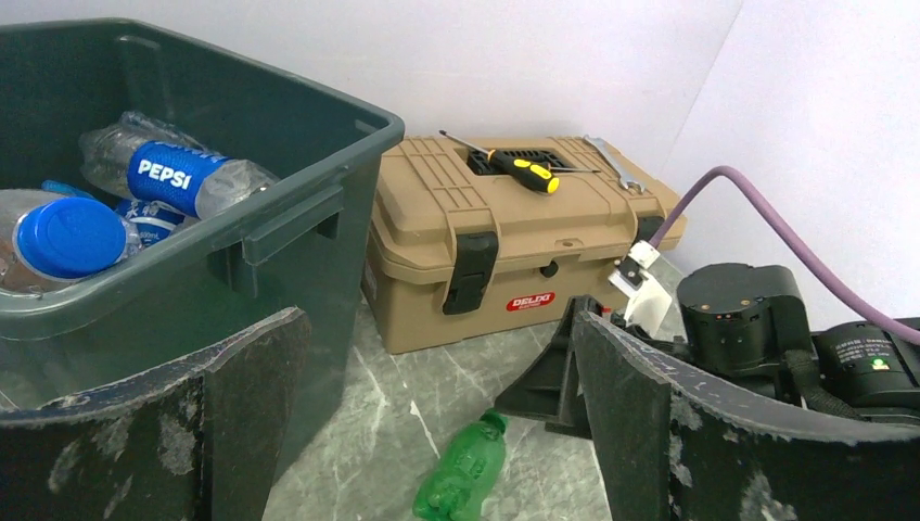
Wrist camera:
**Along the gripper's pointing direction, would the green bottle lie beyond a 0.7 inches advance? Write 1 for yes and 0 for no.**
1

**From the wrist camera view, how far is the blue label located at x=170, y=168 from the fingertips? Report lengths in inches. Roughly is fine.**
~13 inches

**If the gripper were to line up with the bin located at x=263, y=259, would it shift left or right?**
left

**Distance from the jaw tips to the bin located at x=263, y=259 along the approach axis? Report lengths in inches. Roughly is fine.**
~3 inches

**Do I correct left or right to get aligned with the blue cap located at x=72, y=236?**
left

